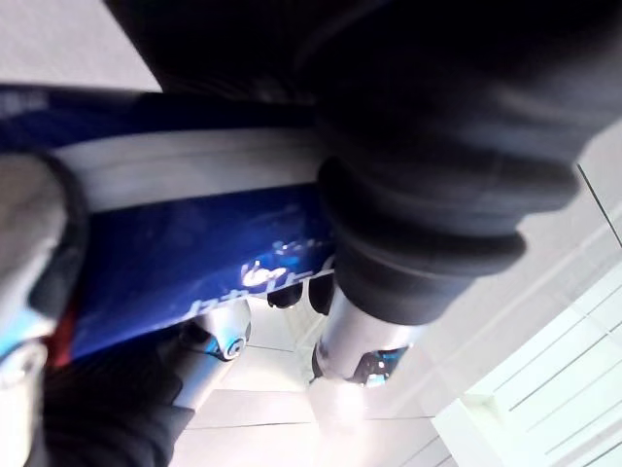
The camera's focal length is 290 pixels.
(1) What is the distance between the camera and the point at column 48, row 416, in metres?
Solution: approx. 0.203 m
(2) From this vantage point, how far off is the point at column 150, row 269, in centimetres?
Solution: approx. 9.0 cm
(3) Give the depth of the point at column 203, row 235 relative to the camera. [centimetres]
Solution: approx. 9.5 cm
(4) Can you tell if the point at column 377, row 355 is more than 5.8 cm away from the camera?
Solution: yes
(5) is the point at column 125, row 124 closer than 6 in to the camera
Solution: yes
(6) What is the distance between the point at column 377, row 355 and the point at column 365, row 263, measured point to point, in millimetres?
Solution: approx. 47 mm
